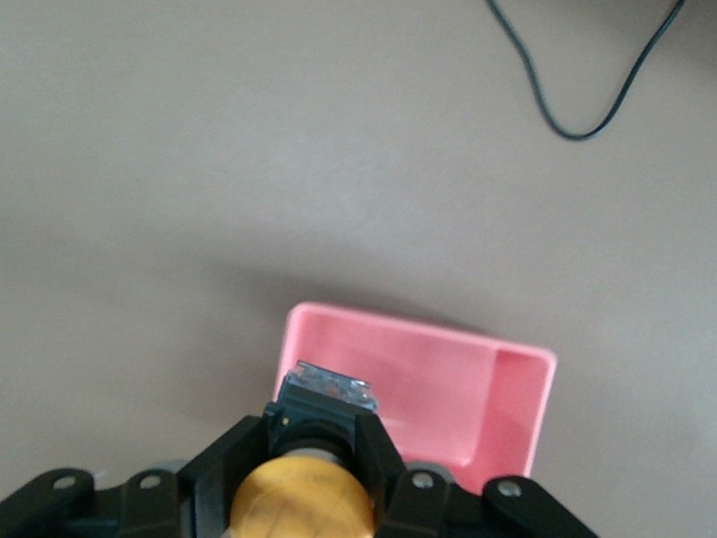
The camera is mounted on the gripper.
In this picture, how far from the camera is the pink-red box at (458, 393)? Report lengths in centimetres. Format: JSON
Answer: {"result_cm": 33.1}
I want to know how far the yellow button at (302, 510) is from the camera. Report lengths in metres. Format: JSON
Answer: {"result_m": 0.130}
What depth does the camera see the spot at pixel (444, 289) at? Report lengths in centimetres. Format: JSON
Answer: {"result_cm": 32.9}
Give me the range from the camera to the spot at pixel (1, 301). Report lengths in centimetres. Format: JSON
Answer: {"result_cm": 32.5}
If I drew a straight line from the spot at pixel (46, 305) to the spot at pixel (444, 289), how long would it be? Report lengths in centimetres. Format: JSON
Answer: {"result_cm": 26.9}
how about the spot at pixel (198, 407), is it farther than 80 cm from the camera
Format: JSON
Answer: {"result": false}
